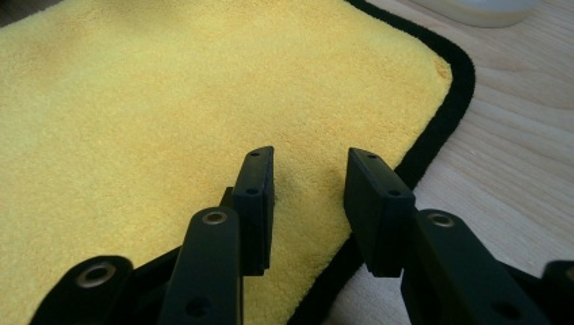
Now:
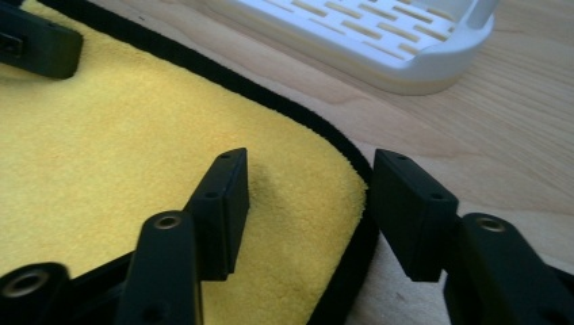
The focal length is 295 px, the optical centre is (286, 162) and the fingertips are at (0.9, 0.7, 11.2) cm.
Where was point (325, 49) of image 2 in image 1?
out of view
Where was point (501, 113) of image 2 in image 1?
[560, 45]
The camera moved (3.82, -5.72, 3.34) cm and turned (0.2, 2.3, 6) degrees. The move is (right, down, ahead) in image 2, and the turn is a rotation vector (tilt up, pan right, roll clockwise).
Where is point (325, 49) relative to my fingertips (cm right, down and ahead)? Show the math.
In image 1: out of view, so can't triangulate
Depth ~ 14.7 cm
Right of the camera = (x - centre x) * depth / focal length = (325 - 286) * 14.7 / 295 = 1.9 cm
Down from the camera = (y - centre y) * depth / focal length = (49 - 162) * 14.7 / 295 = -5.6 cm
From the fingertips = (right, down, depth) - fingertips = (1.9, -5.6, 14.7) - (0.9, 0.7, 11.2) = (1.0, -6.3, 3.5) cm
Would the fingertips close on that exact spot? no
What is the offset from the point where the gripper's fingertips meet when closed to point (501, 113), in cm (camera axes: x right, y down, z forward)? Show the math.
In image 1: (560, 45)
Lens distortion: small
Without the rotation = (560, 45) rotated by (-0.2, -2.3, -6) degrees = (525, 24)
Parallax in y = 24 - 113 = -89 px
Pixels from centre = 24 - 162 = -138 px
Depth = (focal length * move down - pixels from centre * move ahead) / parallax = (295 * (-5.72) - (-138) * 3.34) / (-89) = (-1687.4 - (-460.92)) / (-89) = -1226.48 / (-89) = 13.8 cm
Right of the camera = (x - centre x) * depth / focal length = (501 - 286) * 13.8 / 295 = 10.1 cm
Down from the camera = (y - centre y) * depth / focal length = (113 - 162) * 13.8 / 295 = -2.3 cm
From the fingertips = (right, down, depth) - fingertips = (10.1, -2.3, 13.8) - (0.9, 0.7, 11.2) = (9.2, -3.0, 2.6) cm
Would the fingertips close on that exact spot? no
